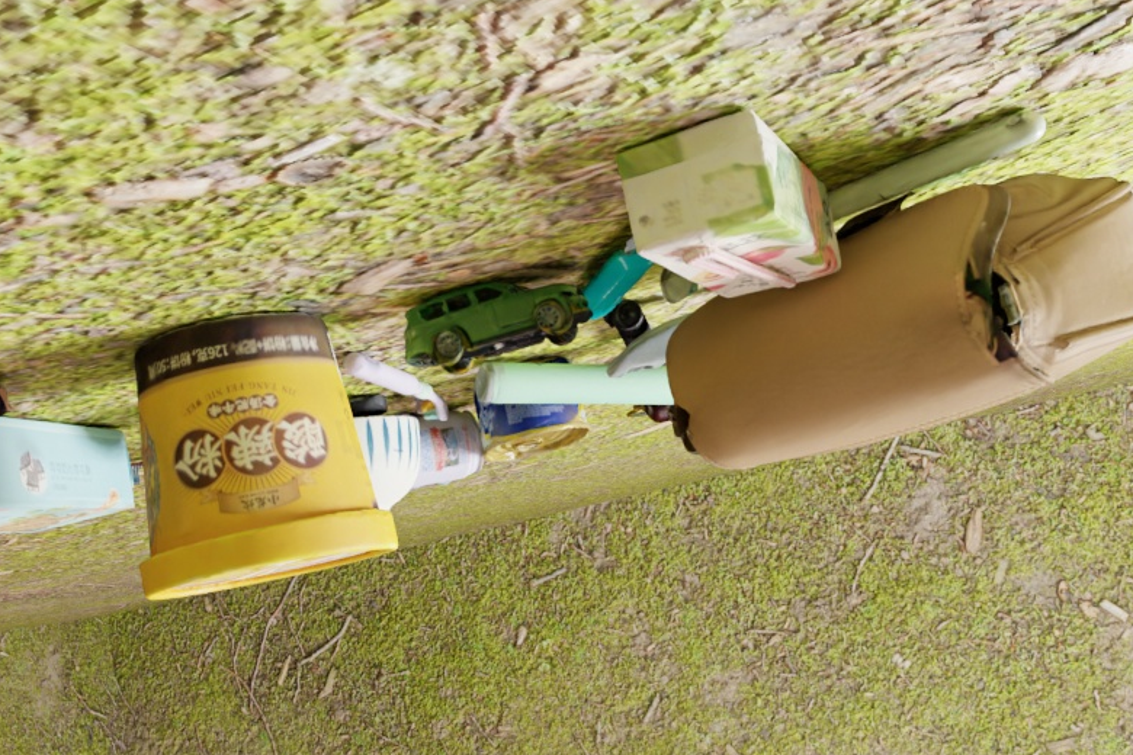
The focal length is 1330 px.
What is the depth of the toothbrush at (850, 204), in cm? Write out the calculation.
Edges: (661, 287), (1043, 117)
Real size across the view ≈ 18.4 cm
Size in pixels = √((1043 − 661)² + (287 − 117)²) = 418 px
Depth = focal length × real size ÷ size in pixels = 1330 × 18.4 ÷ 418 = 58.5 cm
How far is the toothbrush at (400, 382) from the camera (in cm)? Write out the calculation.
Edges: (342, 357), (448, 409)
Real size across the view ≈ 7.2 cm
Size in pixels = √((448 − 342)² + (409 − 357)²) = 118 px
Depth = focal length × real size ÷ size in pixels = 1330 × 7.2 ÷ 118 = 81.2 cm
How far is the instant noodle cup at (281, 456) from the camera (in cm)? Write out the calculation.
Edges: (261, 313), (261, 583)
Real size across the view ≈ 12.6 cm
Size in pixels = 583 − 313 = 270 px
Depth = focal length × real size ÷ size in pixels = 1330 × 12.6 ÷ 270 = 62.1 cm
